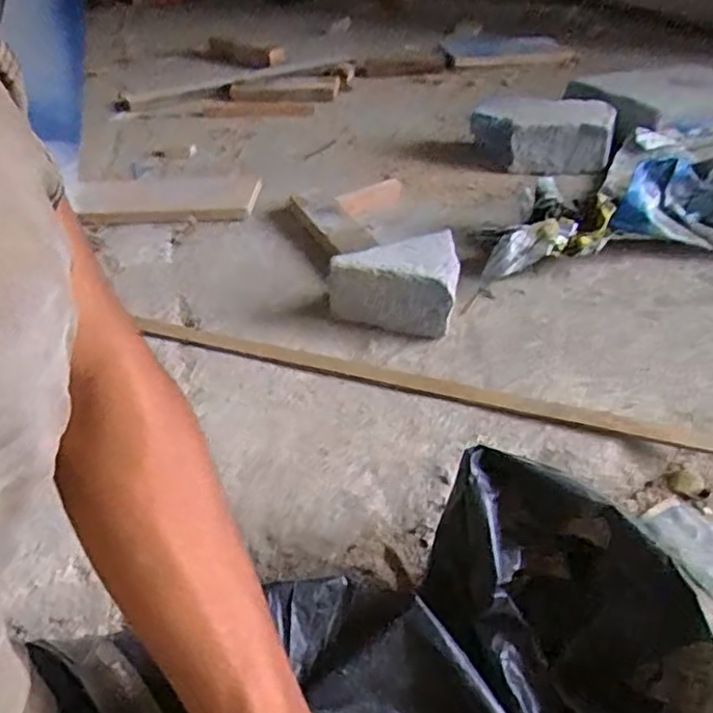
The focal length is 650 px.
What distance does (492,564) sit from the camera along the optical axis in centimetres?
39.2

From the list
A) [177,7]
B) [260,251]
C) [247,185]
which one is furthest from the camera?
[177,7]

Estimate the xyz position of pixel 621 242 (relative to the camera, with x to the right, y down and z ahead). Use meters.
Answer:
(0.317, -0.136, 0.784)

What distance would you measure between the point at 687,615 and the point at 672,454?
23.0 centimetres

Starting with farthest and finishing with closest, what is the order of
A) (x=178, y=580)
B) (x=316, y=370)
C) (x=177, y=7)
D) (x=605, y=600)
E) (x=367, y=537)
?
(x=177, y=7), (x=316, y=370), (x=367, y=537), (x=605, y=600), (x=178, y=580)

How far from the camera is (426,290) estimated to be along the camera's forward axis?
64.9 cm

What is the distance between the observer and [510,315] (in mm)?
712

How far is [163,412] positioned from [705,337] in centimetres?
57.1

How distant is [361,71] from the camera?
150.2 centimetres

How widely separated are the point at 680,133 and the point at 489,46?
820 millimetres

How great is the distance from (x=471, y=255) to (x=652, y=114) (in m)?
0.440

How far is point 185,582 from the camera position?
30.6 cm

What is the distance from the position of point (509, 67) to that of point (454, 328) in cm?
105.4

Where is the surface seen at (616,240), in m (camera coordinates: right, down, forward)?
(0.311, -0.139, 0.782)

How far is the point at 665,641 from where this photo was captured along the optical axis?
0.364 m

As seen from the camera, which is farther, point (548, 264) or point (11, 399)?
point (548, 264)

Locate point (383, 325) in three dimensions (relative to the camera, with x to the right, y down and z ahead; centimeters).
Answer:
(2.8, -3.3, 70.0)

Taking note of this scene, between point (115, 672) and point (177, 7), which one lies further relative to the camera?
point (177, 7)

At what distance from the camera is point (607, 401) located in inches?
23.66

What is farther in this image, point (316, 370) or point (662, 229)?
point (662, 229)

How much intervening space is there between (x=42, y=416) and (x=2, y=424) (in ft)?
0.107

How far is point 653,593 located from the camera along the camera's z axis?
14.63 inches

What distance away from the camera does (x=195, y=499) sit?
32.1cm
